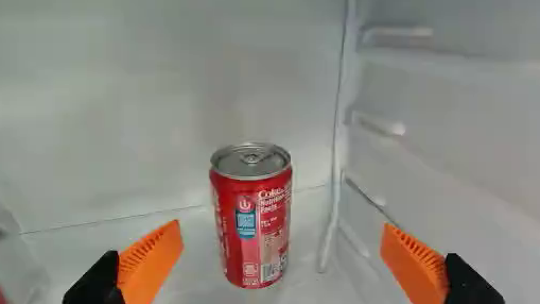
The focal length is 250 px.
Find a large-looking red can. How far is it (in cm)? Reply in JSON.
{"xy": [250, 174], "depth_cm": 15.6}
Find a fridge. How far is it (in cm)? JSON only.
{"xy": [428, 76], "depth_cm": 20.9}
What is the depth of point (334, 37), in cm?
28.0
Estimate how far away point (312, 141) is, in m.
0.33
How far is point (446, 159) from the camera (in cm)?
20.5
